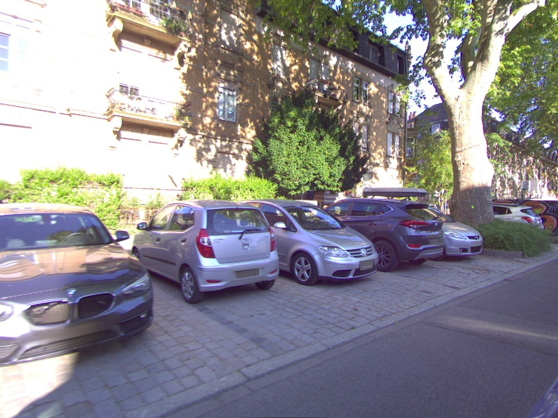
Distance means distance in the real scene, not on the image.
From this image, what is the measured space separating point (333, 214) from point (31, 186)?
9.17 metres

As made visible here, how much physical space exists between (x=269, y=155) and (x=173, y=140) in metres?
4.59

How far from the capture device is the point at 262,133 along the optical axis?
2041cm

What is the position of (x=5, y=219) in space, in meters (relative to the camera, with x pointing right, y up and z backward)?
(-3.72, -0.14, -4.84)

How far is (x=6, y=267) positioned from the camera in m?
3.30

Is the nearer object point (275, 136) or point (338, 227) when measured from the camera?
point (338, 227)

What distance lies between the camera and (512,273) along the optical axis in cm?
789

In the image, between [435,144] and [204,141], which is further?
[435,144]

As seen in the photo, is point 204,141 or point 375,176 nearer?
point 204,141

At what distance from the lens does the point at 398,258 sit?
7664 millimetres

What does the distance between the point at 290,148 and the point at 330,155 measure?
2152 millimetres

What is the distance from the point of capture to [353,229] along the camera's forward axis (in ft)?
23.2

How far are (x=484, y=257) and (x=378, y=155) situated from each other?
62.4 ft

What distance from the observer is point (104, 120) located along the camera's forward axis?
14798mm

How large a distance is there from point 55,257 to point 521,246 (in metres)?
11.7

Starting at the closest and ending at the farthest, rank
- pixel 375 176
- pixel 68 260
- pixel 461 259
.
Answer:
pixel 68 260, pixel 461 259, pixel 375 176

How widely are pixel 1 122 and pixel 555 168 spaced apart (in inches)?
3278

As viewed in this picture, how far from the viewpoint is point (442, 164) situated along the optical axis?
26790 mm

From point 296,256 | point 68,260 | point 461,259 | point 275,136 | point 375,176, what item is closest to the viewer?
point 68,260

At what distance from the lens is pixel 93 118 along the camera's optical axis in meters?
14.5

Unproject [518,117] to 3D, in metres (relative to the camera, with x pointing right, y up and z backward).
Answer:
(28.36, 10.39, -39.90)

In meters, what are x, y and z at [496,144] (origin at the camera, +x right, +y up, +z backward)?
(23.78, 6.85, -36.97)

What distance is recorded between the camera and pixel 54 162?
551 inches
